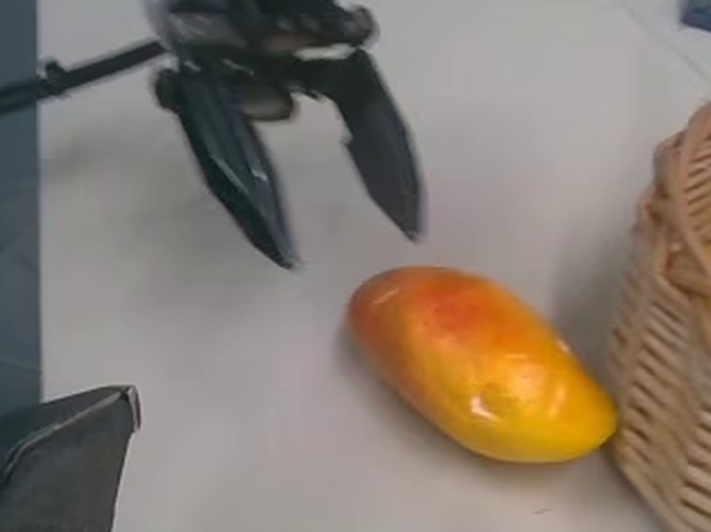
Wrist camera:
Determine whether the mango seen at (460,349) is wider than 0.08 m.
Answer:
No
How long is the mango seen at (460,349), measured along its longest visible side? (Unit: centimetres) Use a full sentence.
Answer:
The physical length of the mango seen at (460,349) comes to roughly 10 cm.
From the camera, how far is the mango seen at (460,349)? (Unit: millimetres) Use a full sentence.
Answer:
In this image, the depth of the mango seen at (460,349) is roughly 303 mm.
